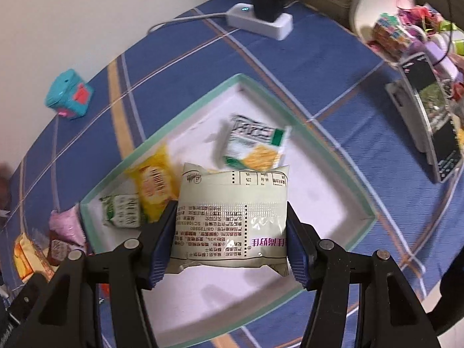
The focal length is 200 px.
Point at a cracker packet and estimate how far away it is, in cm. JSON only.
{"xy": [257, 145], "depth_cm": 19.6}
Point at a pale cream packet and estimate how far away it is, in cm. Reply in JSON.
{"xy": [231, 215], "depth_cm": 9.0}
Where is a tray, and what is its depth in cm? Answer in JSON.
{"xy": [322, 161], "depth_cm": 19.1}
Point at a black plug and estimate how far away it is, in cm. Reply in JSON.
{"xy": [263, 17], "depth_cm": 26.5}
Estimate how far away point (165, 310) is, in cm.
17.4
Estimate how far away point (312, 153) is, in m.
0.200
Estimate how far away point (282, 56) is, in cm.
26.8
